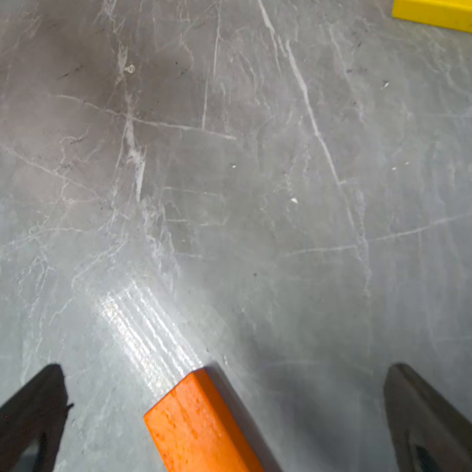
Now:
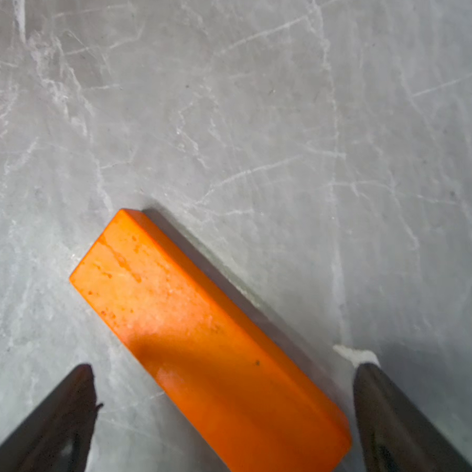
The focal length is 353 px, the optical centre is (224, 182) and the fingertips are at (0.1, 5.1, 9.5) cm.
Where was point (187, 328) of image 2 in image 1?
out of view
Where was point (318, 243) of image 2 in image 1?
[340, 442]
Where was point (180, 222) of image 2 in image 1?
[233, 387]
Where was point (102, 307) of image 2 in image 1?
[164, 450]
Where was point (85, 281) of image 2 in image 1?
[155, 424]
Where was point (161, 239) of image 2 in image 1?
[217, 405]
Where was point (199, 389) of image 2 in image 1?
out of view
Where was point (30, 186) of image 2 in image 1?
[122, 319]
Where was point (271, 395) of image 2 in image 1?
out of view
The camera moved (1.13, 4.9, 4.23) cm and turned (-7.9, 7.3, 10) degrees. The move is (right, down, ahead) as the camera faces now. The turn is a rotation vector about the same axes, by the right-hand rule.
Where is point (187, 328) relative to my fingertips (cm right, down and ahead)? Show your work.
Match in image 1: out of view, so can't triangulate
Depth by eye ≈ 10.3 cm
Right of the camera ≈ -1.1 cm
Down from the camera ≈ 4.0 cm
Offset = (right, down, depth) - fingertips = (-1.1, 4.0, 10.3) - (0.1, 5.1, 9.5) = (-1.2, -1.1, 0.8) cm
Is that point where the fingertips would close? maybe
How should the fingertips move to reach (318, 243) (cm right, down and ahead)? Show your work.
Match in image 1: (340, 442)
Lens distortion: small, but non-square pixels can throw off triangulation
Depth by eye ≈ 11.2 cm
Right of the camera = (x - centre x) · depth / focal length = (318 - 224) · 11.2 / 353 = 3.0 cm
Down from the camera = (y - centre y) · depth / focal length = (243 - 182) · 11.2 / 353 = 1.9 cm
Offset = (right, down, depth) - fingertips = (3.0, 1.9, 11.2) - (0.1, 5.1, 9.5) = (2.9, -3.2, 1.7) cm
Is that point where the fingertips would close? no
